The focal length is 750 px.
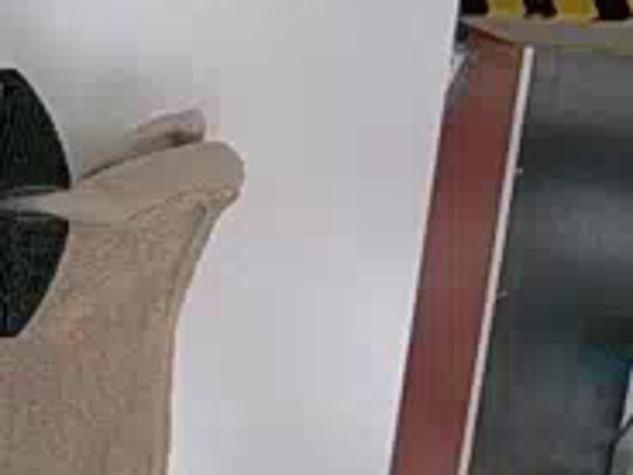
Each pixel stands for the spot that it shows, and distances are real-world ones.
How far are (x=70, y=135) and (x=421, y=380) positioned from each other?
2617mm

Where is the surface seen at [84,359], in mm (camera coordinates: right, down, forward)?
(-80, 42, 259)

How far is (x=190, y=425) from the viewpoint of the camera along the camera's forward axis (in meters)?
0.32

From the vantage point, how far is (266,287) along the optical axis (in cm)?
34.4

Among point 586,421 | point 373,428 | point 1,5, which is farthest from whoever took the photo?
point 586,421

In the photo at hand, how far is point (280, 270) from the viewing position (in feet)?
1.15

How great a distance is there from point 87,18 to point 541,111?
3238 millimetres

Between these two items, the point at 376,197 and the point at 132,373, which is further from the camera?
the point at 376,197

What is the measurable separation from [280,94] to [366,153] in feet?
0.26

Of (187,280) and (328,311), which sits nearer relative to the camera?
(187,280)

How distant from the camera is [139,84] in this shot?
262mm

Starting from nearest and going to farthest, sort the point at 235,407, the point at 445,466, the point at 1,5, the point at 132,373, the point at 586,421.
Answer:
the point at 1,5, the point at 132,373, the point at 235,407, the point at 445,466, the point at 586,421

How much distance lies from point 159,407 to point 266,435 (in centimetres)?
9.0

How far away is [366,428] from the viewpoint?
448 mm

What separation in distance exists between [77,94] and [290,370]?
7.24 inches

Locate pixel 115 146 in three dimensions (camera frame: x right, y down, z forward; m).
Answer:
(-0.070, -0.032, 0.259)

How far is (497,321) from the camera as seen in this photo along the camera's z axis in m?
3.27

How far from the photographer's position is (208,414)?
33.0 cm

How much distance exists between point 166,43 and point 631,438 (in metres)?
7.06

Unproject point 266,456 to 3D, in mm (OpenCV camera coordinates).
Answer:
(-25, 107, 371)

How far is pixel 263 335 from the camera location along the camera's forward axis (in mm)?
350

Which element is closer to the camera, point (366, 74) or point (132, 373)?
point (132, 373)

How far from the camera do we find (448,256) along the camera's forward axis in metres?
2.73
